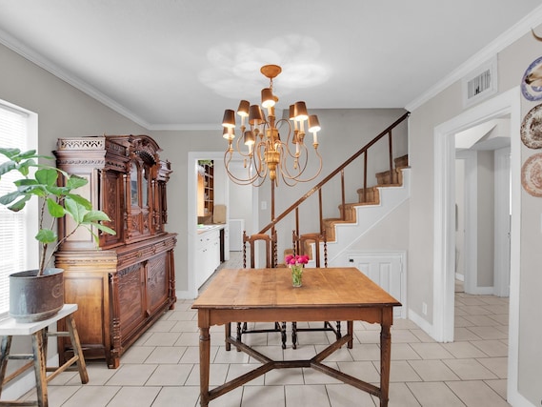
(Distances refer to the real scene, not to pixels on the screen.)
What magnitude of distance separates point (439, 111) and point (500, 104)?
2.88 ft

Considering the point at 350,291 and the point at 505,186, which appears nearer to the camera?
the point at 350,291

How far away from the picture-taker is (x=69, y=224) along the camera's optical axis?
105 inches

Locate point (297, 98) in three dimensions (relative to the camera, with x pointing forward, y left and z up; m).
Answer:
(3.49, -0.31, 1.22)

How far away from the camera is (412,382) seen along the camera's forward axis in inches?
91.0

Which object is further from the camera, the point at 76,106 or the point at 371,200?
the point at 371,200

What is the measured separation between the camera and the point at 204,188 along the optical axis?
251 inches

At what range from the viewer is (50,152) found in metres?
2.66

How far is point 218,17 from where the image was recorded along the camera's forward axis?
6.44ft

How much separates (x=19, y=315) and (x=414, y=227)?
12.1 ft

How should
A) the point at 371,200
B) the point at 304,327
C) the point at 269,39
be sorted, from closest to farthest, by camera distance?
the point at 269,39 < the point at 304,327 < the point at 371,200

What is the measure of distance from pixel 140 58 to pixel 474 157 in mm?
4648

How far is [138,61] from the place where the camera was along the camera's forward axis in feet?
8.49

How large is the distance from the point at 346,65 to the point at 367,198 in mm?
2084

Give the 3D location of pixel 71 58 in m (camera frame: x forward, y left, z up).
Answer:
(2.56, 1.64, 1.20)

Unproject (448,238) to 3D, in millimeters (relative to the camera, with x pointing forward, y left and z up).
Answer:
(2957, -1785, -354)

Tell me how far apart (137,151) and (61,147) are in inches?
26.7

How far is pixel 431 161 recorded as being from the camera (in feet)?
10.4

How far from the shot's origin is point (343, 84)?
3.04m

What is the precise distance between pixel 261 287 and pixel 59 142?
7.02 ft

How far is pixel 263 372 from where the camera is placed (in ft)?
7.22

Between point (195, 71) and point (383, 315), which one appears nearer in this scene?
point (383, 315)

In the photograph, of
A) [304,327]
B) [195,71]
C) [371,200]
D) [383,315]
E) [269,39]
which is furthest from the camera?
[371,200]
